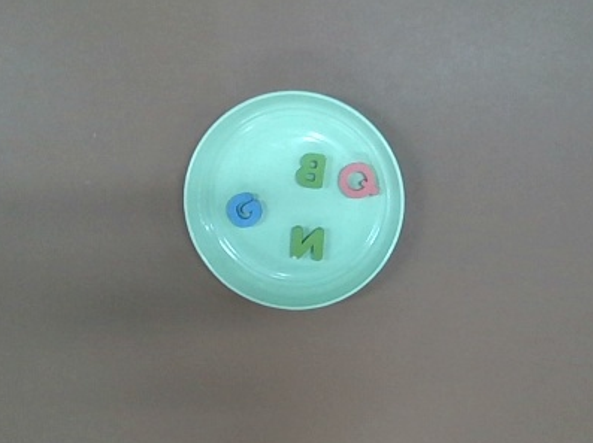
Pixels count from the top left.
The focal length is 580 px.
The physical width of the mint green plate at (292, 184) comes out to 19.7 cm.
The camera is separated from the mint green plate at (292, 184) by 53.8 cm.
